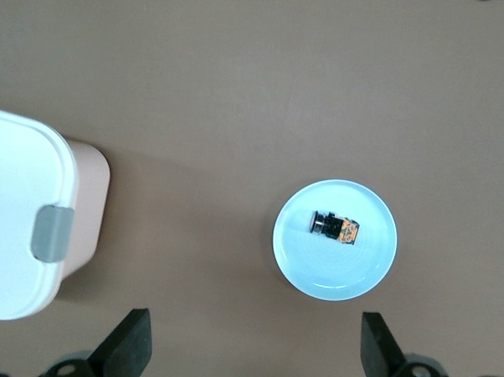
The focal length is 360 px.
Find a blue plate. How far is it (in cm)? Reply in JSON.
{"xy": [329, 269], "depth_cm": 56.0}
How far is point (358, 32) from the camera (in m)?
0.529
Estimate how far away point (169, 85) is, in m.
0.543
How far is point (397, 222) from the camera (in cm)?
55.4
